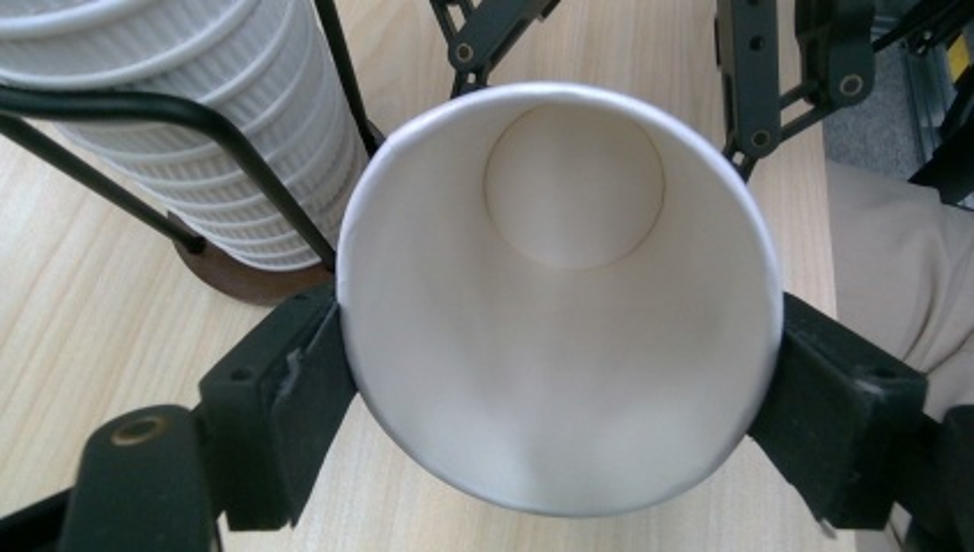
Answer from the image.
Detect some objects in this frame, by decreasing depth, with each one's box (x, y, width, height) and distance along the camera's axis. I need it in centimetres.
- stack of white cups: [0, 0, 368, 271]; 12.7 cm
- black metal cup holder: [0, 0, 381, 274]; 10.7 cm

